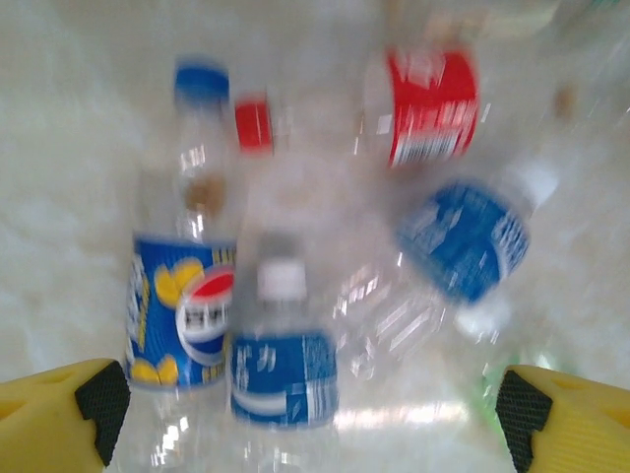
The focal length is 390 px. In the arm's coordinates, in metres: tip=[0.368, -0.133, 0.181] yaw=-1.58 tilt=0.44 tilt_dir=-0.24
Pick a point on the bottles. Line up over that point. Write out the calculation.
Bottles: pixel (183, 315)
Spot straight below the gripper: (286, 291)
Offset right in the image ~ -0.054 m
Offset up in the image ~ -0.007 m
Image right, in the arm's axes = (cos(yaw), sin(yaw)) = (cos(-1.58), sin(-1.58)) = (-0.009, -1.000)
Image up, in the arm's axes = (-sin(yaw), cos(yaw)) = (1.000, -0.009)
Move = offset right * image right + offset up * image up = -0.054 * (-0.009, -1.000) + (-0.007) * (1.000, -0.009) = (-0.007, 0.054) m
Goal = tip + move = (0.368, -0.133) + (-0.007, 0.054) = (0.361, -0.079) m
Length of the move = sqrt((-0.007)**2 + 0.054**2) = 0.054 m
Lined up before moving (within 0.02 m)? 0.054 >= 0.02, so no
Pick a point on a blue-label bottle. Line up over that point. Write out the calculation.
Blue-label bottle: pixel (283, 378)
Spot straight below the gripper: (286, 291)
Offset right in the image ~ -0.003 m
Offset up in the image ~ -0.041 m
Image right, in the arm's axes = (cos(yaw), sin(yaw)) = (cos(-1.58), sin(-1.58)) = (-0.009, -1.000)
Image up, in the arm's axes = (-sin(yaw), cos(yaw)) = (1.000, -0.009)
Move = offset right * image right + offset up * image up = -0.003 * (-0.009, -1.000) + (-0.041) * (1.000, -0.009) = (-0.041, 0.003) m
Goal = tip + move = (0.368, -0.133) + (-0.041, 0.003) = (0.327, -0.130) m
Length of the move = sqrt((-0.041)**2 + 0.003**2) = 0.041 m
Lined up before moving (within 0.02 m)? 0.041 >= 0.02, so no
